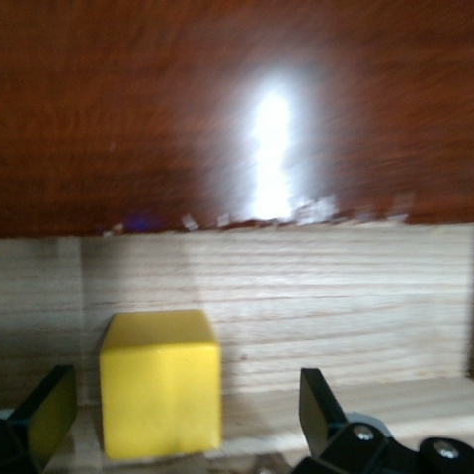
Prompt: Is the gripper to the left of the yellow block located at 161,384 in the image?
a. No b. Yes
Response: a

